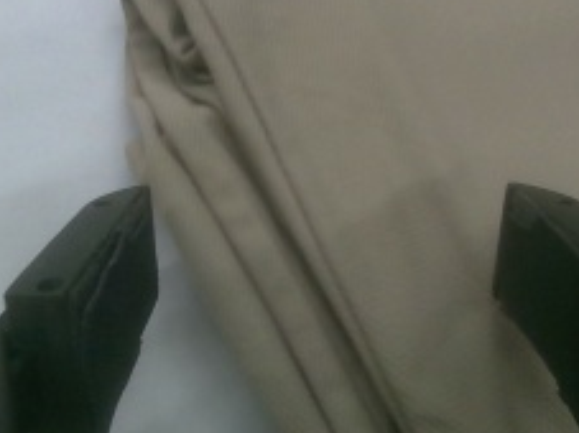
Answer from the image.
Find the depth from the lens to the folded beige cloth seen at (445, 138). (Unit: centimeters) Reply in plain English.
From the viewpoint of this photo, the folded beige cloth seen at (445, 138) is 10.6 centimeters away.

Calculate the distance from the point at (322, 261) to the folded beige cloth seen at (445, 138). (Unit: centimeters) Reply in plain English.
The folded beige cloth seen at (445, 138) lies at a distance from the point at (322, 261) of about 3.7 centimeters.

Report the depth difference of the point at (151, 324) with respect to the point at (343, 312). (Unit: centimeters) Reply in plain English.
The depth gap between the point at (343, 312) and the farther point at (151, 324) is 3.3 centimeters.

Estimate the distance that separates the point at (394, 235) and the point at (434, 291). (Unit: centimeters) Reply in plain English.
The estimated distance from the point at (434, 291) to the point at (394, 235) is 1.1 centimeters.

